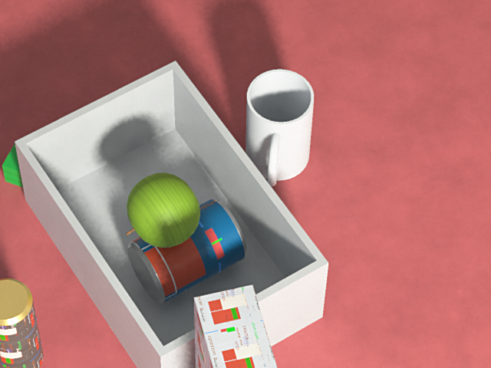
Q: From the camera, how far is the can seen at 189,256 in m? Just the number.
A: 1.80
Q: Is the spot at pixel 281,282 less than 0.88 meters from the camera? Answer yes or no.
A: No
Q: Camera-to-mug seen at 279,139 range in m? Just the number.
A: 1.85
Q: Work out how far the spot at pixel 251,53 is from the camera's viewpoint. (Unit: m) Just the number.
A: 2.03
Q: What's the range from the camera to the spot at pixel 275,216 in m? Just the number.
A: 1.79
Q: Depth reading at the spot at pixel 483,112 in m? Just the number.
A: 1.99
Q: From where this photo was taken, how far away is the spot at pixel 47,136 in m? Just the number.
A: 1.82
